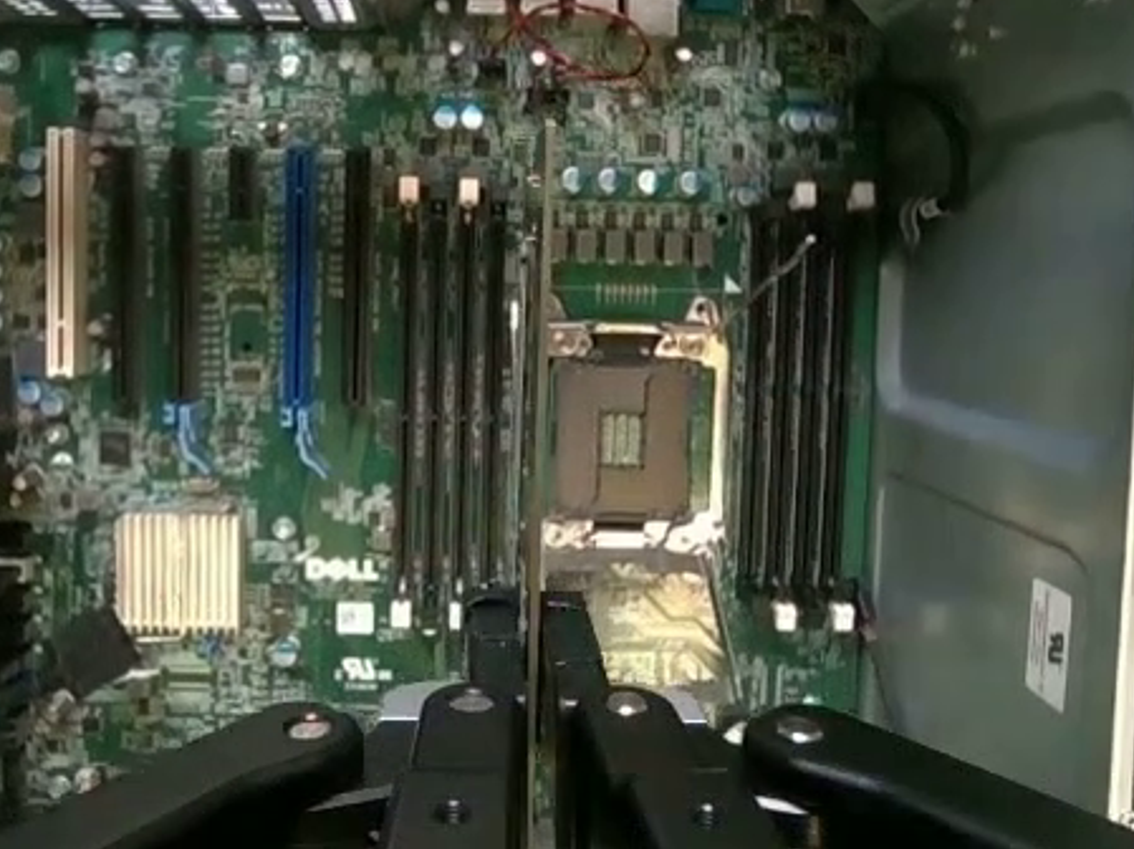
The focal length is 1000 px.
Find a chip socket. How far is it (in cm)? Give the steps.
Location: (622, 410)
Edge pixels: (622, 522), (626, 365)
Size in the image = √((626 - 622)² + (522 - 365)²) = 157 px
Physical size ≈ 5.6 cm
Distance from the camera = focal length · physical size / size in the image = 1000 · 5.6 / 157 = 35.7 cm
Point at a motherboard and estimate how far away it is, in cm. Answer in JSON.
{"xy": [380, 327], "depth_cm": 35.6}
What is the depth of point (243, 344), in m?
0.356
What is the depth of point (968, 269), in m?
0.299
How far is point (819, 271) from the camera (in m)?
0.353
